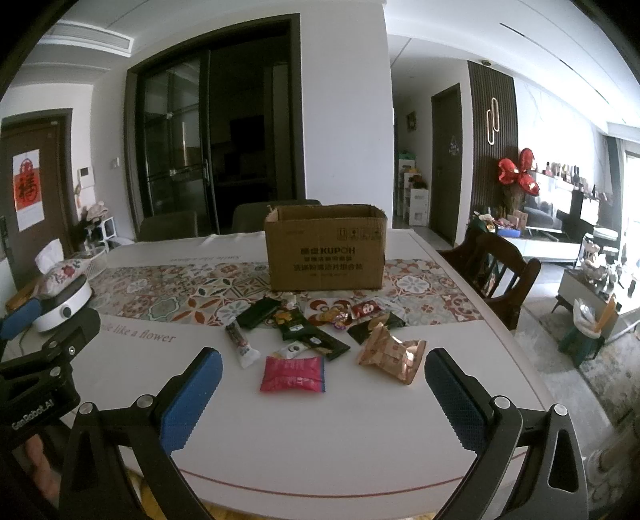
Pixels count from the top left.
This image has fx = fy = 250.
### Which way, closer to the camera or farther from it, must the gold foil packet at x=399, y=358 be carried to arrive at the cardboard box at x=319, y=248?
farther

### Which way in the image, up or down, should the robot move the gold foil packet to put it at the cardboard box at x=319, y=248?
up

### Is the width of the cardboard box at x=319, y=248 over 10cm? Answer yes or no.
yes

